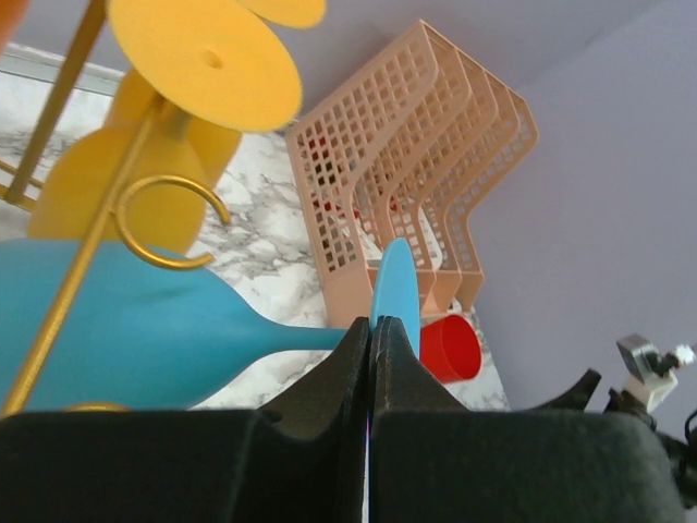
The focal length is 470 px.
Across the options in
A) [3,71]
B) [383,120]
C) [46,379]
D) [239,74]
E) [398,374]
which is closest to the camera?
[398,374]

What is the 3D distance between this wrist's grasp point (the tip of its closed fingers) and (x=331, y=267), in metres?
0.53

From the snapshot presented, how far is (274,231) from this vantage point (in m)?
0.66

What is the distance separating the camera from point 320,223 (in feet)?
2.26

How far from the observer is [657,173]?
2.515ft

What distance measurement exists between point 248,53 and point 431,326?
426 mm

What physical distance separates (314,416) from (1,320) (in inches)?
6.28

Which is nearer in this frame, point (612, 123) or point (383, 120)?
point (383, 120)

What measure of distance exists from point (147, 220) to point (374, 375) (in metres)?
0.18

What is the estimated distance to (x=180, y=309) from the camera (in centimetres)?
17.9

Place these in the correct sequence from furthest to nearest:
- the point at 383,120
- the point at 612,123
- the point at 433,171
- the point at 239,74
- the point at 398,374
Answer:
the point at 612,123 > the point at 433,171 > the point at 383,120 > the point at 239,74 > the point at 398,374

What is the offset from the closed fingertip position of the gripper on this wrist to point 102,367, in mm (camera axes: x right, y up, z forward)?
(-93, -16, 23)

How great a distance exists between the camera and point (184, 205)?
255 millimetres

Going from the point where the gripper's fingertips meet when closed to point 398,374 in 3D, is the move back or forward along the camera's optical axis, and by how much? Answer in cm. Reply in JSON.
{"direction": "back", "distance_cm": 5.5}

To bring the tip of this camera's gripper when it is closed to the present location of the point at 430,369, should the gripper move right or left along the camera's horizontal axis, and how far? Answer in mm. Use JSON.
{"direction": "right", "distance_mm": 91}

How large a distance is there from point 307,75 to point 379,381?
664 mm

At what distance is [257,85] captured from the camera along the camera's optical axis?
199 mm

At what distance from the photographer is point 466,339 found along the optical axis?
601 mm

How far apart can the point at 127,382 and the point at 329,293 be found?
50.0 cm

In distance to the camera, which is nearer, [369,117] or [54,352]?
[54,352]

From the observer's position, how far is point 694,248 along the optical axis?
73.5 centimetres

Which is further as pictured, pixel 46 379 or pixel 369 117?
pixel 369 117

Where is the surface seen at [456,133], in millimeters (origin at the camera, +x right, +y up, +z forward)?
(167, 196, 711)

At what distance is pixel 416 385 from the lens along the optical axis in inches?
3.46

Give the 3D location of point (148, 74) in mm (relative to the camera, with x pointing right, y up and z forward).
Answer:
(-67, 64, 168)

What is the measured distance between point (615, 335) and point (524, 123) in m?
0.42

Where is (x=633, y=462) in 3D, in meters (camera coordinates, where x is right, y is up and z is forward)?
(0.019, -0.013, 0.029)
